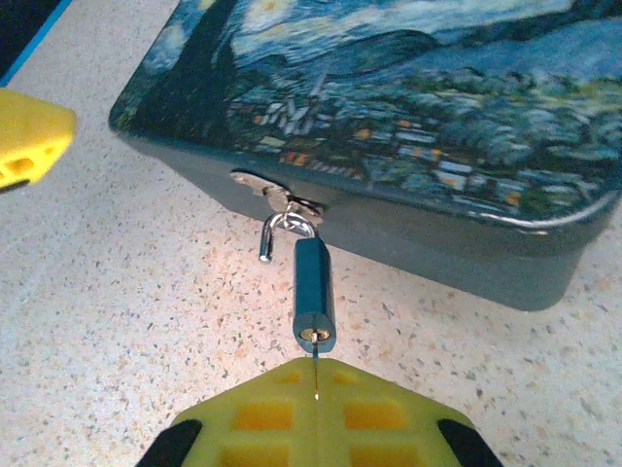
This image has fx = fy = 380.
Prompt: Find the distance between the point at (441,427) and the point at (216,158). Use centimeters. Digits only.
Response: 9.3

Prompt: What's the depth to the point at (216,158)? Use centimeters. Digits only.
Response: 11.7

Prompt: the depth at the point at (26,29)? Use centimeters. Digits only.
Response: 52.6

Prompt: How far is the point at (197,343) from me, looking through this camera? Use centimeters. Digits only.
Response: 18.4

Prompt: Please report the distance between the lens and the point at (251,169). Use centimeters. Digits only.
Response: 11.1

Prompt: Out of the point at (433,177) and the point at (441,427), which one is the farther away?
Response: point at (433,177)

